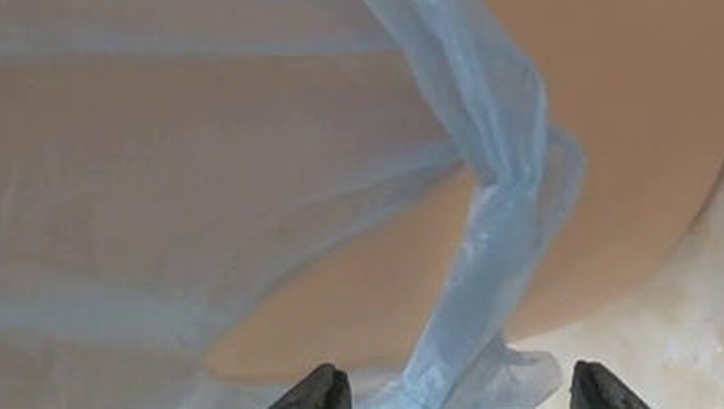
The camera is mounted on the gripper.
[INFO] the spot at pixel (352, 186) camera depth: 17.7 centimeters
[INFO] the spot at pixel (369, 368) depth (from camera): 19.0 centimeters
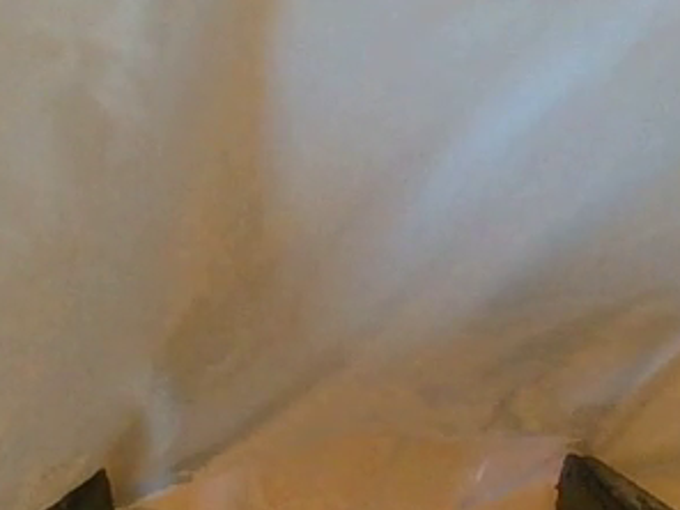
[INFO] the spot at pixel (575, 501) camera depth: 14.0 centimeters
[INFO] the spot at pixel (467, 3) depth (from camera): 13.2 centimeters
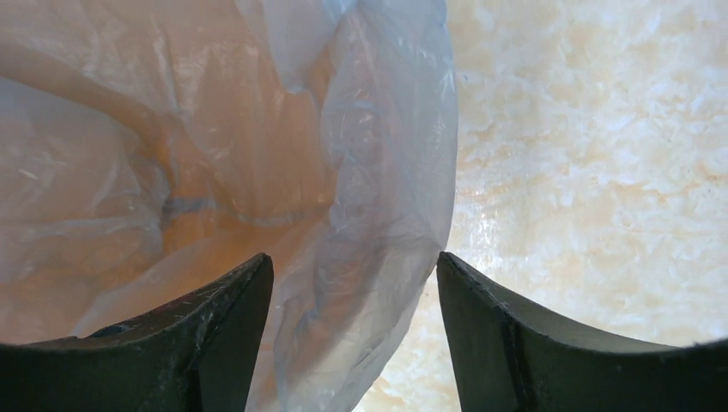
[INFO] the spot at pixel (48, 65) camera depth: 20.7 centimeters
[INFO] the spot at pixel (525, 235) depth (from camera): 36.1 centimeters
